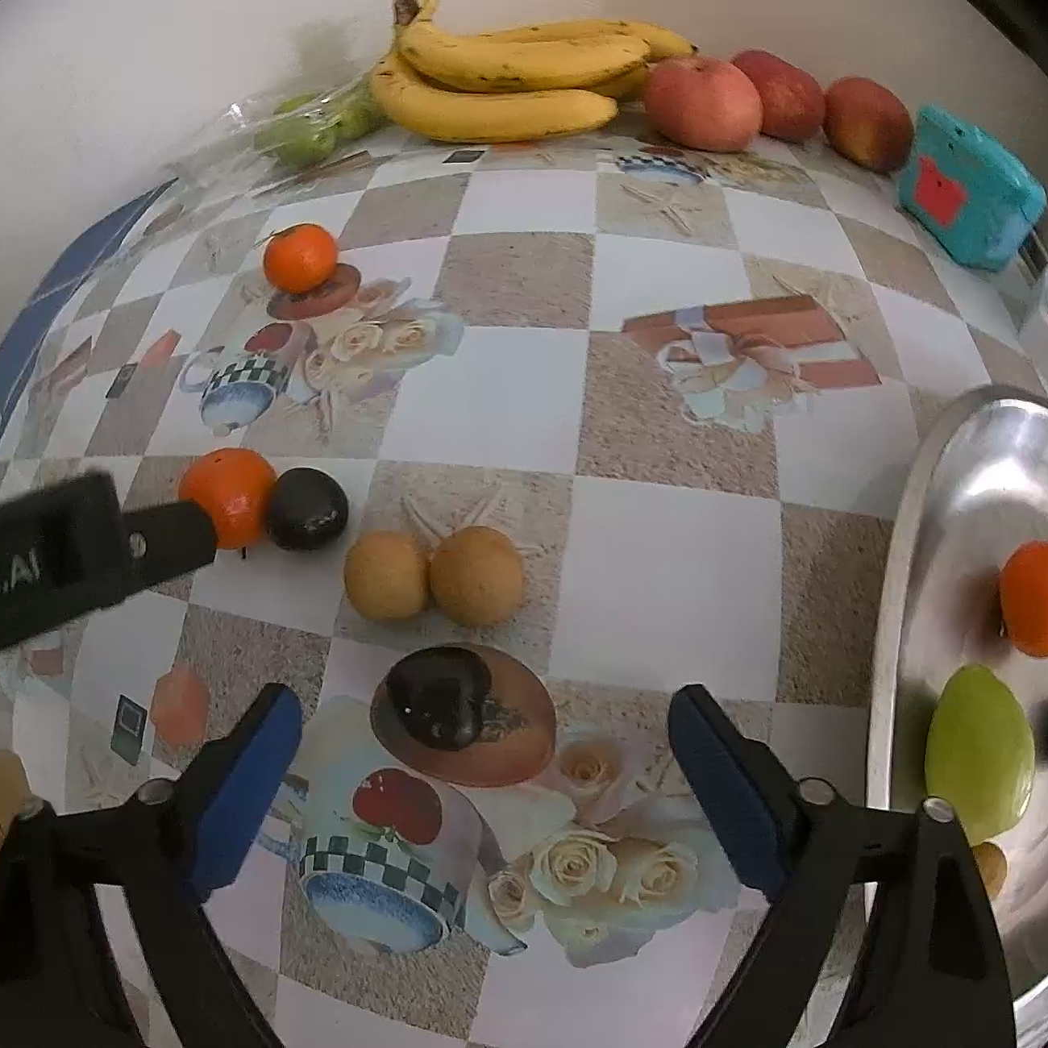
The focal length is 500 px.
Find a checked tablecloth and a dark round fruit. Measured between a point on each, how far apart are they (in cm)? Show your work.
Checked tablecloth: pixel (644, 525), depth ≈ 14.1 cm
Dark round fruit: pixel (308, 509), depth ≈ 14.4 cm
Gap across the image ≈ 10.1 cm
Depth gap = 14.4 - 14.1 = 0.3 cm
Total distance = √(gap across the image² + depth gap²) = √(10.1² + 0.3²) = 10.1 cm
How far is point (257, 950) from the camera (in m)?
0.117
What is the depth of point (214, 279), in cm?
23.5
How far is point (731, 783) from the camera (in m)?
0.079
